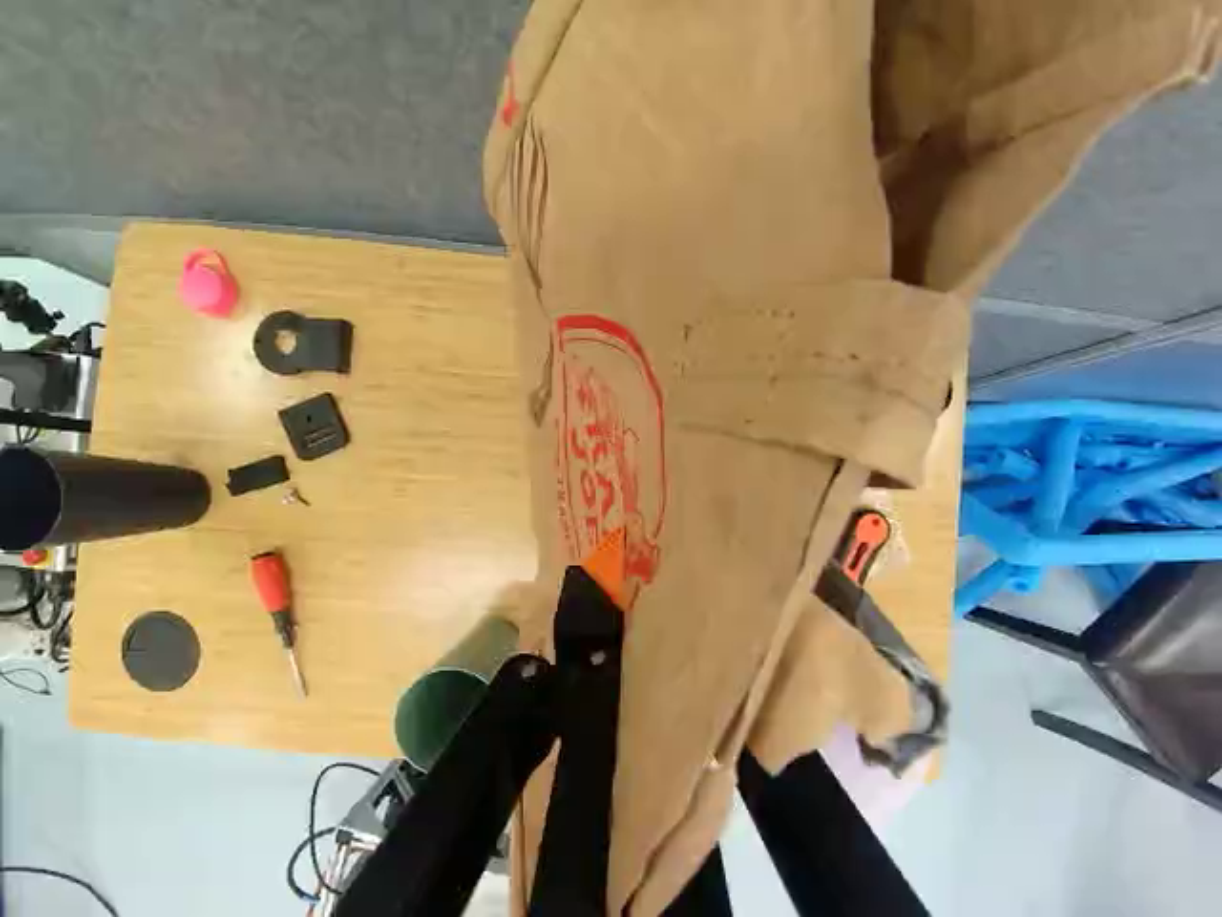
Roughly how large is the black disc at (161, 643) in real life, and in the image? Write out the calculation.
Actual size ≈ 9.2 cm
Endpoints: (161, 612), (161, 690)
Apparent size = 690 − 612 = 78 px
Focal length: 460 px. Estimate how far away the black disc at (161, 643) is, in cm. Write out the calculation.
Depth = focal length × actual size / apparent size = 460 × 9.2 / 78 = 54.3 cm
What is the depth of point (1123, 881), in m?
1.25
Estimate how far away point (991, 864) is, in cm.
124.6
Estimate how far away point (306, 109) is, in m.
0.39
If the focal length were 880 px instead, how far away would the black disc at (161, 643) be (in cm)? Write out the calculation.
Depth = focal length × actual size / apparent size = 880 × 9.2 / 78 = 103.8 cm
